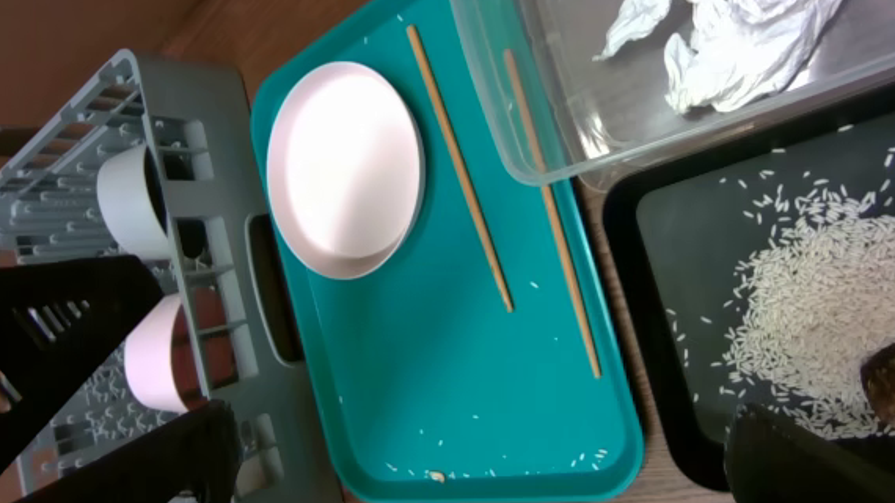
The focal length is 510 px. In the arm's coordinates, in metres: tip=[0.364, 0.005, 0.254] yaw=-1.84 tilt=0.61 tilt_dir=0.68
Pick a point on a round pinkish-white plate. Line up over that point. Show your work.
Round pinkish-white plate: at (344, 162)
Spot straight below the gripper: (687, 267)
Offset right in the image ~ -0.295 m
Offset up in the image ~ 0.073 m
Image right, in the arm's axes = (cos(yaw), sin(yaw)) = (cos(-1.84), sin(-1.84)) = (-0.266, -0.964)
Image up, in the arm's axes = (-sin(yaw), cos(yaw)) = (0.964, -0.266)
Move = offset right * image right + offset up * image up = -0.295 * (-0.266, -0.964) + 0.073 * (0.964, -0.266) = (0.149, 0.265) m
Target = tip + move = (0.364, 0.005) + (0.149, 0.265) = (0.513, 0.270) m
Distance to move = sqrt(0.149**2 + 0.265**2) = 0.304 m
Already lined up (within 0.02 m)? 0.304 >= 0.02, so no
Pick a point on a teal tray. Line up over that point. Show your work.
Teal tray: at (459, 392)
Spot straight below the gripper: (687, 267)
Offset right in the image ~ -0.170 m
Offset up in the image ~ -0.115 m
Image right, in the arm's axes = (cos(yaw), sin(yaw)) = (cos(-1.84), sin(-1.84)) = (-0.266, -0.964)
Image up, in the arm's axes = (-sin(yaw), cos(yaw)) = (0.964, -0.266)
Move = offset right * image right + offset up * image up = -0.170 * (-0.266, -0.964) + (-0.115) * (0.964, -0.266) = (-0.066, 0.194) m
Target = tip + move = (0.364, 0.005) + (-0.066, 0.194) = (0.298, 0.199) m
Distance to move = sqrt((-0.066)**2 + 0.194**2) = 0.205 m
Already lined up (within 0.02 m)? 0.205 >= 0.02, so no
